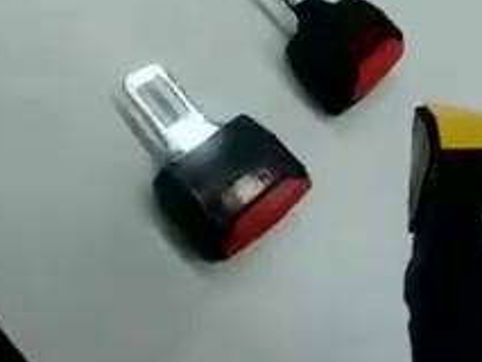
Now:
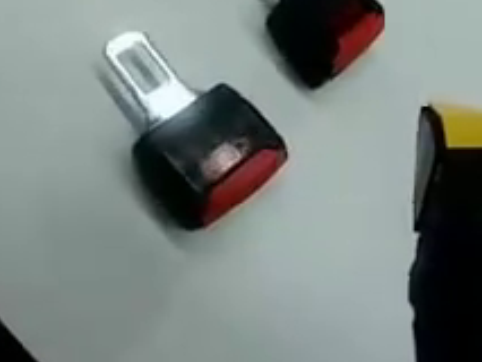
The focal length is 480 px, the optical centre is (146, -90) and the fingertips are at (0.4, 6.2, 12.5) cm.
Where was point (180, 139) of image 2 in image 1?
[202, 172]
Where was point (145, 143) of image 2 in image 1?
[167, 176]
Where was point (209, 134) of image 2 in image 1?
[231, 166]
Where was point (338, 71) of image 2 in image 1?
[358, 97]
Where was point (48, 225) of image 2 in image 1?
[71, 259]
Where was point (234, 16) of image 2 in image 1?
[252, 47]
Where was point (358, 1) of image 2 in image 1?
[378, 26]
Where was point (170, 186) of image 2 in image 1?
[193, 218]
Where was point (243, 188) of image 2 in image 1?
[266, 219]
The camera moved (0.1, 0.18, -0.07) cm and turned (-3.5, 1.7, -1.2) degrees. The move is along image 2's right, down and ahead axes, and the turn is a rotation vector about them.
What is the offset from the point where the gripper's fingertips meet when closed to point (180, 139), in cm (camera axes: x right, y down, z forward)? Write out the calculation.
Same point in image 1: (202, 172)
Lens distortion: too large to triangulate
Depth by eye: about 17.0 cm
Right of the camera: about 1.3 cm
Down from the camera: about 8.8 cm
Offset = (right, down, depth) - fingertips = (1.3, 8.8, 17.0) - (0.4, 6.2, 12.5) = (0.9, 2.6, 4.5) cm
Between the fingers? no
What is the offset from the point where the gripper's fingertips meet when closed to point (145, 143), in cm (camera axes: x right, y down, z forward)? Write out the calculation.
Same point in image 1: (167, 176)
Lens distortion: too large to triangulate
Depth by eye: about 17.1 cm
Right of the camera: about 0.0 cm
Down from the camera: about 9.1 cm
Offset = (right, down, depth) - fingertips = (0.0, 9.1, 17.1) - (0.4, 6.2, 12.5) = (-0.4, 2.9, 4.6) cm
Between the fingers? no
